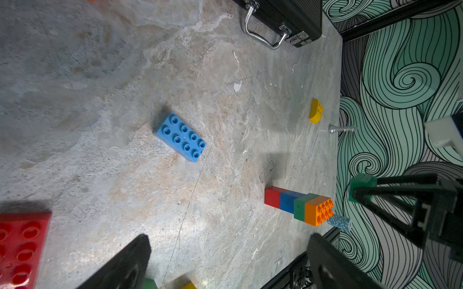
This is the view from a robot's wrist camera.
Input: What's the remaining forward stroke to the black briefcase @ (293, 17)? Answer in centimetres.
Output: roughly 32.1 cm
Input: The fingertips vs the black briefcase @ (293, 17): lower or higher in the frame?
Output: lower
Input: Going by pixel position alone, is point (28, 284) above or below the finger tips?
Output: below
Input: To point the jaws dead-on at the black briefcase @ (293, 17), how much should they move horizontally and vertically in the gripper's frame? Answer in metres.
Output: 0.124 m right, 0.156 m up
